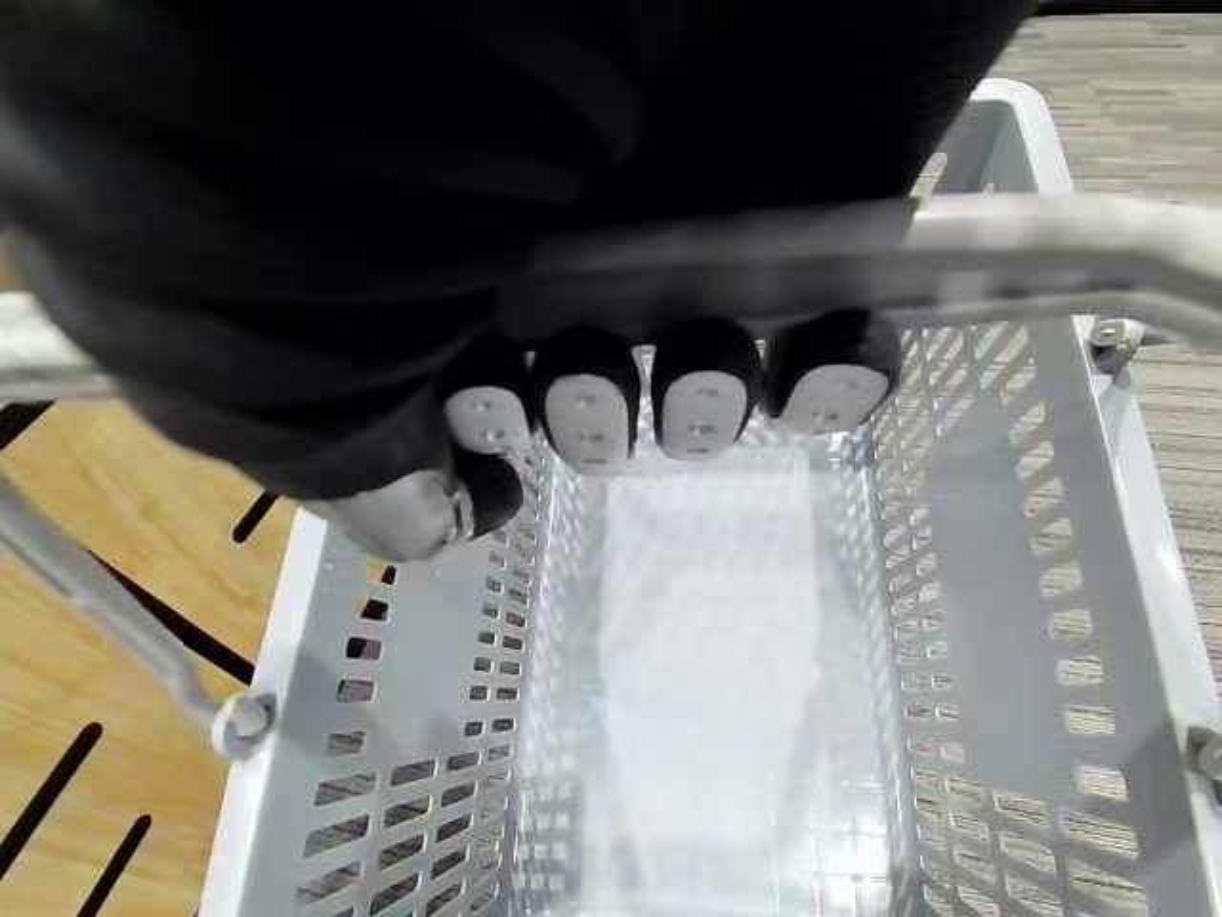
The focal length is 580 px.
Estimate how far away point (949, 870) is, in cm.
25.5
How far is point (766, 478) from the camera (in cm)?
38.0
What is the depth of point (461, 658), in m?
0.280
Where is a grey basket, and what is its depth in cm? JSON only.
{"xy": [884, 669], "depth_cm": 32.1}
